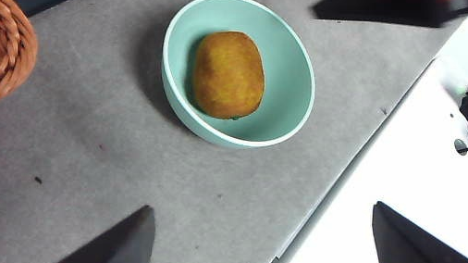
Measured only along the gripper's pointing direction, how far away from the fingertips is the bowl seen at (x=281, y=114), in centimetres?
20.8 cm

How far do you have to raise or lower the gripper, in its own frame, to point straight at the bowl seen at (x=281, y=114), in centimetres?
down by 4.6 cm

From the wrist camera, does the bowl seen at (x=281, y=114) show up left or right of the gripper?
right

